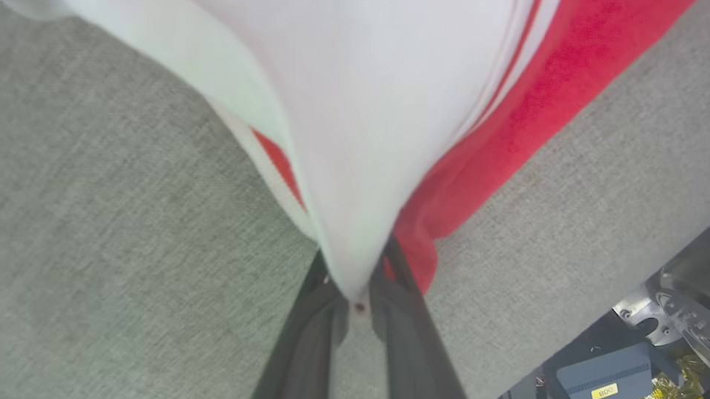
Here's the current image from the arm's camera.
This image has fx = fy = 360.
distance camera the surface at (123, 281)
Maybe 0.121 m.
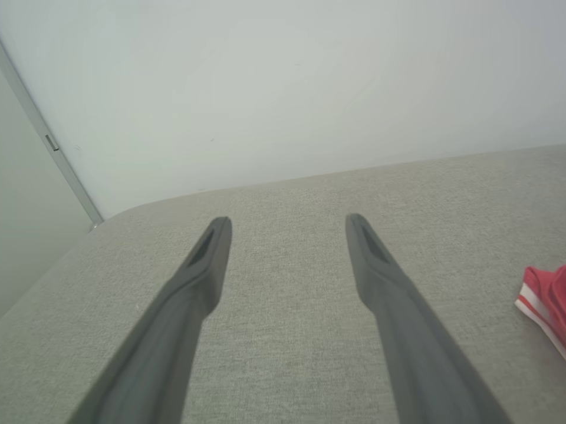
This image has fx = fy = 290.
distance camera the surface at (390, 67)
Maybe 0.518 m.
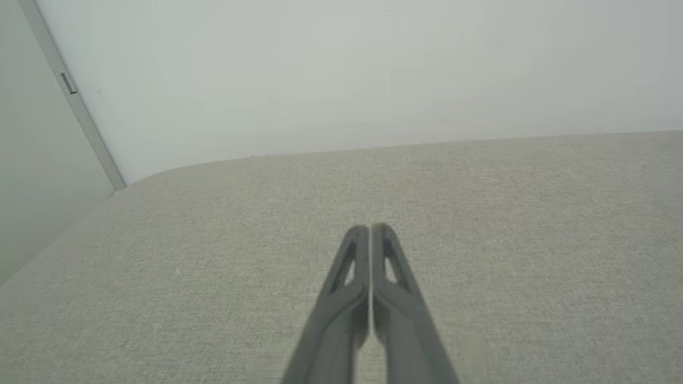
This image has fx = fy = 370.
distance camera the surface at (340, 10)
Maybe 0.582 m.
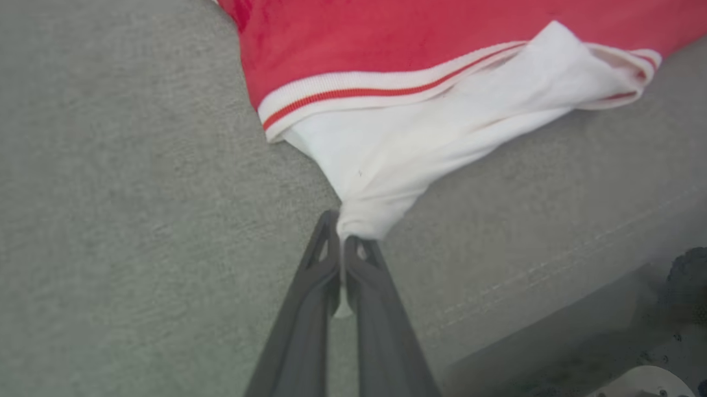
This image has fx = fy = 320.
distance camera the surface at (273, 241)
Maybe 0.128 m.
